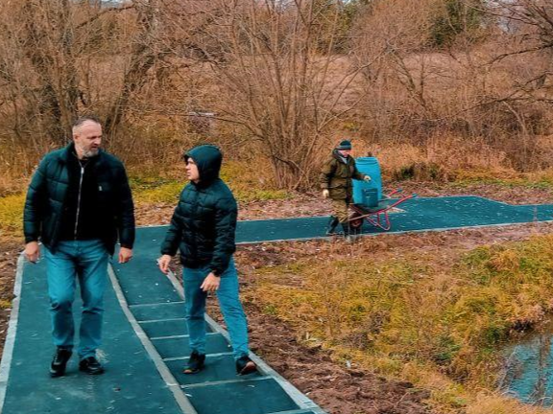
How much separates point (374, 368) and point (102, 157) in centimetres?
336

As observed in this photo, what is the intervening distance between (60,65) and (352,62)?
23.2 feet

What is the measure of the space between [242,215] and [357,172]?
3.82 metres

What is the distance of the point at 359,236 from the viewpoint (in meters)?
13.2

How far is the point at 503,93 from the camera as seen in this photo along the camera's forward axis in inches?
951

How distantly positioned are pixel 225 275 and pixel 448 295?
544 cm

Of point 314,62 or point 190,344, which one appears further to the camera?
point 314,62

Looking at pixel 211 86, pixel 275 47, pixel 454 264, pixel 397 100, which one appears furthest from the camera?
pixel 397 100

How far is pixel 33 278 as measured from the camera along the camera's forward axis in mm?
9765

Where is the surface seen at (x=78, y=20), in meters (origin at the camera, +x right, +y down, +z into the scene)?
(-4.97, -4.70, 19.24)

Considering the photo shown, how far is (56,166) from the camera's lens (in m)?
5.71

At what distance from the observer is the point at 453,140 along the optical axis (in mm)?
23294

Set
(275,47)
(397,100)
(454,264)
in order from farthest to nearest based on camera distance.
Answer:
(397,100), (275,47), (454,264)

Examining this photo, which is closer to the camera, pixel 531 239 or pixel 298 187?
pixel 531 239

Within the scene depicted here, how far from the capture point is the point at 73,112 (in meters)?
19.2

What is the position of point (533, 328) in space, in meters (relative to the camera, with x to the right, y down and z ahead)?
(3.70, 1.75, 10.83)

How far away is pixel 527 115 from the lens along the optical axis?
24.0 metres

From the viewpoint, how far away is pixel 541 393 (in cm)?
795

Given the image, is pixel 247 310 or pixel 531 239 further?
pixel 531 239

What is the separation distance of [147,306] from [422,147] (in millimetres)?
15828

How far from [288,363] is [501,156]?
1729cm

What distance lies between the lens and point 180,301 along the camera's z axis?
9.12 meters

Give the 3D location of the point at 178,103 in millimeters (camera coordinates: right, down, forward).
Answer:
(-2653, -2826, 20660)
